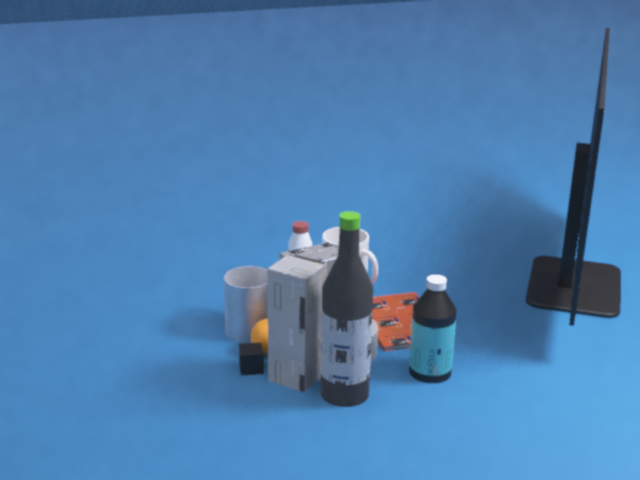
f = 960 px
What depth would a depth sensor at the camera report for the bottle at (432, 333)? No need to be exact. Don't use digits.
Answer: five feet
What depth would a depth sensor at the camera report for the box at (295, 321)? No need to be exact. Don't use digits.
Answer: five feet
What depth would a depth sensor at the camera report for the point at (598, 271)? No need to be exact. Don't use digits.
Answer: six feet
